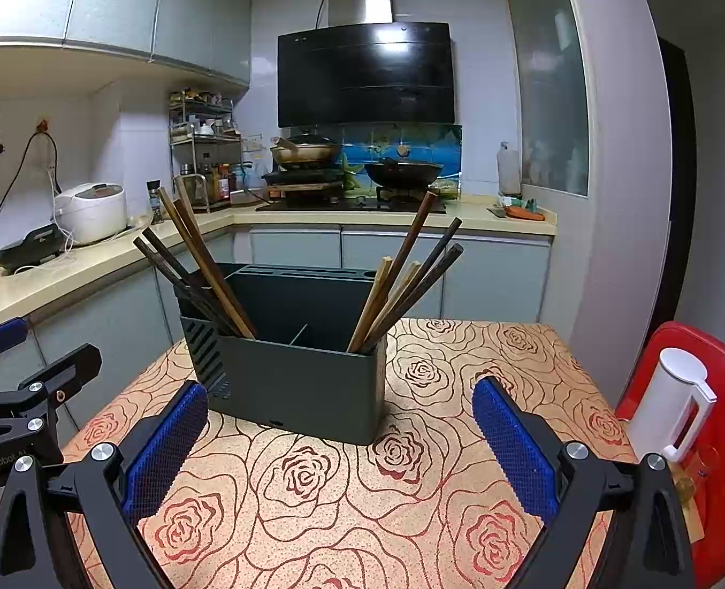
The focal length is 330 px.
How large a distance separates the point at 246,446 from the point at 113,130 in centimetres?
134.5

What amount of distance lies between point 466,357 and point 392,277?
0.285 meters

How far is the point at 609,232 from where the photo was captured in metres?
0.703

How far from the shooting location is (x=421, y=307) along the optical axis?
118.7 cm

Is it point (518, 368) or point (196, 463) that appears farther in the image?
point (518, 368)

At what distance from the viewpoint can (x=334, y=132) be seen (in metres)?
1.527

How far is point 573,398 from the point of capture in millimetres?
358

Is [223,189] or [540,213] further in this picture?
[223,189]

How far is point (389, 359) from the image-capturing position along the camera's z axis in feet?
1.539

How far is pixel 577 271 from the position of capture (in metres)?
0.815

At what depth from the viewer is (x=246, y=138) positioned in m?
1.602

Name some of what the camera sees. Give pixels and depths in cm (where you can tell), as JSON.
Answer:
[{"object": "rose-patterned table", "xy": [397, 529], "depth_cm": 22.1}, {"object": "dark grey utensil holder", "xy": [300, 380], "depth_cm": 29.6}, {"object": "white jug", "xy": [675, 412]}]

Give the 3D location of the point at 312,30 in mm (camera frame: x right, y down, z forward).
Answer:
(-218, -1292, 1218)

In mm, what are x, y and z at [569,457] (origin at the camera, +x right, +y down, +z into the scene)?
(54, 42, 65)

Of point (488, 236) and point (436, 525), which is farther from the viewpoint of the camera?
point (488, 236)

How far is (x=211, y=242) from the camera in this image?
1.094m

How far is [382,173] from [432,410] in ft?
3.385

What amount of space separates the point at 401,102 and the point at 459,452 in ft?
4.748
